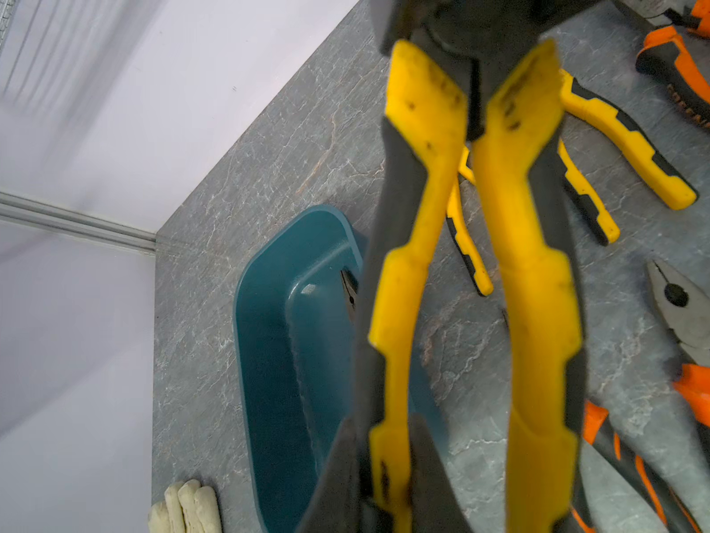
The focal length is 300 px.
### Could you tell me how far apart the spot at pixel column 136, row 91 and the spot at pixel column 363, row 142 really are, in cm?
About 37.4 cm

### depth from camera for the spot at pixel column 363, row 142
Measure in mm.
About 352 mm

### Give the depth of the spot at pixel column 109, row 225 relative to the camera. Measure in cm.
About 66.0 cm

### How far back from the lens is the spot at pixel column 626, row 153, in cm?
About 18.7 cm

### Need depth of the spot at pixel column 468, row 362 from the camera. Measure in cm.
About 23.2 cm

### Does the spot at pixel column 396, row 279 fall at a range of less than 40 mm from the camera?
No

